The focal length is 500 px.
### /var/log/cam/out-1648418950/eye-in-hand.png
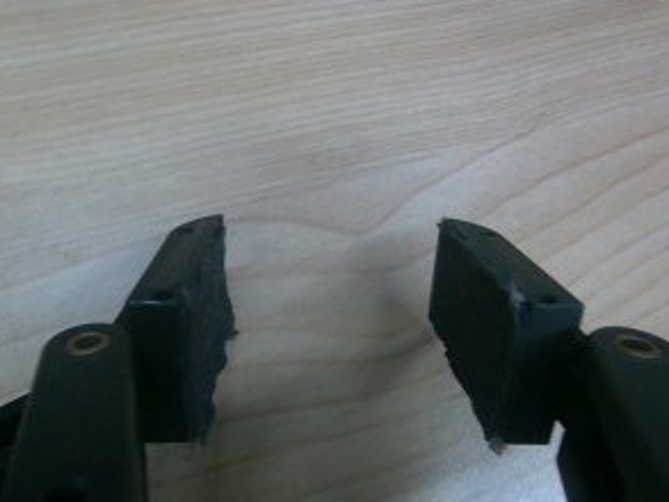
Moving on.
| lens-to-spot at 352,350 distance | 0.110 metres. |
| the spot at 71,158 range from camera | 0.115 metres. |
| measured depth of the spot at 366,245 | 0.120 metres. |
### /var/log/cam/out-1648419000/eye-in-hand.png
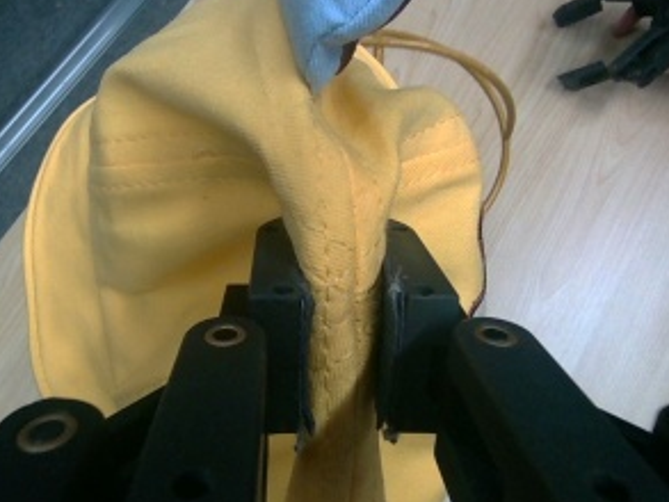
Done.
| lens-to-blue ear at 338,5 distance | 0.082 metres. |
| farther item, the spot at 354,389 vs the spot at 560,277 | The spot at 560,277. |
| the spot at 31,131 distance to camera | 1.182 metres. |
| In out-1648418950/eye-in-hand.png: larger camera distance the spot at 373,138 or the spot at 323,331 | The spot at 373,138. |
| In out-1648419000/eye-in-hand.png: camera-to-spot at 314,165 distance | 0.086 metres. |
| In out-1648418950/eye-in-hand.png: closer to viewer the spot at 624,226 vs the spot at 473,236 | The spot at 473,236. |
